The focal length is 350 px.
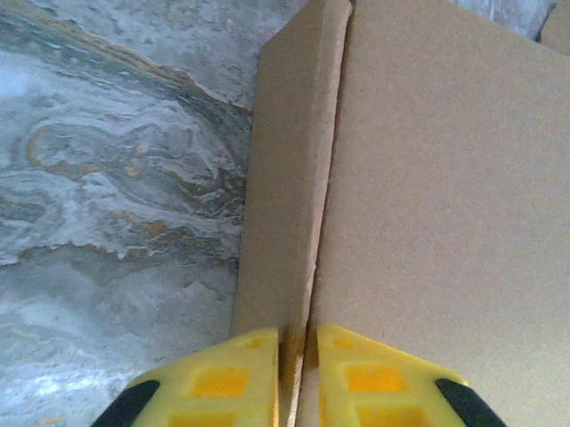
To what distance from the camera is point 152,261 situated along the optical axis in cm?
11.2

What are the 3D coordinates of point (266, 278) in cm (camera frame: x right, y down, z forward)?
(-0.7, 1.9, 10.2)

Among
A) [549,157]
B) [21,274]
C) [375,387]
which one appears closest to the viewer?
[375,387]

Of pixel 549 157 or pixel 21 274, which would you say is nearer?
pixel 21 274

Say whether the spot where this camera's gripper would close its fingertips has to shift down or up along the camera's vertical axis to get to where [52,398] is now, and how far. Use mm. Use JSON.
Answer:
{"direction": "down", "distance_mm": 18}

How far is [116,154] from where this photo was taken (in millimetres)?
101

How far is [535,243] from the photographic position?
12.3 cm

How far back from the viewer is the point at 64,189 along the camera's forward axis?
9.4cm

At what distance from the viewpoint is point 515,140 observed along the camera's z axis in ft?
0.36

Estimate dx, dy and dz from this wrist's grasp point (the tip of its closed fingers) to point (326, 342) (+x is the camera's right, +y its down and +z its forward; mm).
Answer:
(7, -6, -14)

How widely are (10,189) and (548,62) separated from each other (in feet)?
0.53

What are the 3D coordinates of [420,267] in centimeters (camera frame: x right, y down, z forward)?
(3.8, 1.5, 10.0)

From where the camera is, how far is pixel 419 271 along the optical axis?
0.329 ft

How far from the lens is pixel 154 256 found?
0.369ft

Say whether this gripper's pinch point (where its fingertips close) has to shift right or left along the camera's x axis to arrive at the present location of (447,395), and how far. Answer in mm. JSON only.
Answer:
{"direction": "right", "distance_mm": 25}

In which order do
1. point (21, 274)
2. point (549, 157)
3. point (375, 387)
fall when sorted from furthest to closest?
1. point (549, 157)
2. point (21, 274)
3. point (375, 387)

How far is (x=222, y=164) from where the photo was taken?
0.12 m

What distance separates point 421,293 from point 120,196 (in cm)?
9.3

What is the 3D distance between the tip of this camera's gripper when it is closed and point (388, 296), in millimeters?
29

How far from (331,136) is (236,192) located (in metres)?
0.06

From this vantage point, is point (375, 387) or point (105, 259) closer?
point (375, 387)

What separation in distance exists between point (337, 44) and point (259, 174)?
4.8cm

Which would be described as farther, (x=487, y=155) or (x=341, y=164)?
(x=487, y=155)

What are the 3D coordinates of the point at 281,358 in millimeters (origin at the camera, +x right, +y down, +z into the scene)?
(-2, 37, 89)

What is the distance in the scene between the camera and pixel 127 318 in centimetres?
11.0

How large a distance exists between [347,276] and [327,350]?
21 millimetres
